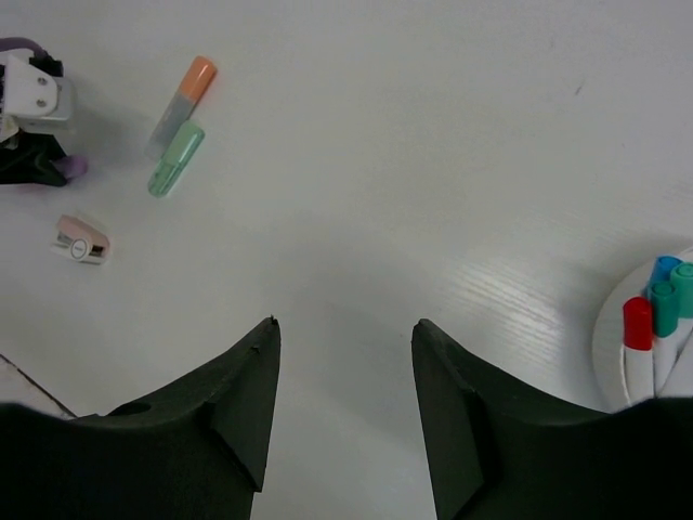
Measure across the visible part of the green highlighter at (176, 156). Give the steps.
Real span ≈ 8.5 cm
Endpoints: (153, 194), (197, 124)
Span in the image = √((197 − 153)² + (194 − 124)²) = 83 px
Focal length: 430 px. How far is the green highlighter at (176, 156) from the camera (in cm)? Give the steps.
Distance = focal length × real span ÷ span in the image = 430 × 8.5 ÷ 83 = 44.0 cm
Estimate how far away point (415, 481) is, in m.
0.342
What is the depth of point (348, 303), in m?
0.374
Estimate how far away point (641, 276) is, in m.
0.274
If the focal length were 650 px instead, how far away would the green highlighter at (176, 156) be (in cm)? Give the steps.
Distance = focal length × real span ÷ span in the image = 650 × 8.5 ÷ 83 = 66.6 cm
